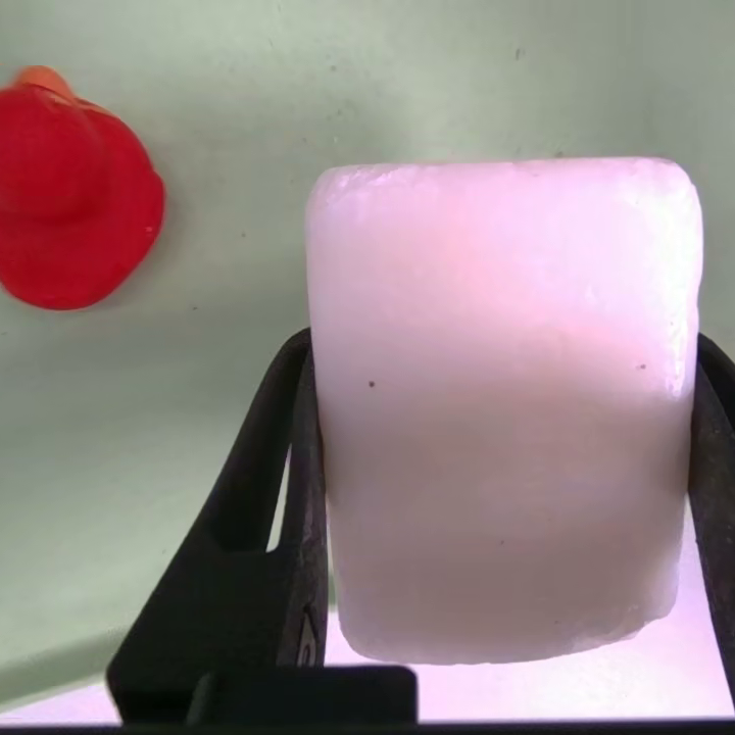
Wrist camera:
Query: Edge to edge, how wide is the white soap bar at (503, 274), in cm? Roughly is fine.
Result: 6 centimeters
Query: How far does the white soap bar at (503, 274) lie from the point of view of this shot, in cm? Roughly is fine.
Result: 10 centimeters
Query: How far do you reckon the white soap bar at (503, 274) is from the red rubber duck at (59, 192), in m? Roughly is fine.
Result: 0.10 meters
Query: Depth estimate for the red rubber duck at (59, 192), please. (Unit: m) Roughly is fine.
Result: 0.14 meters
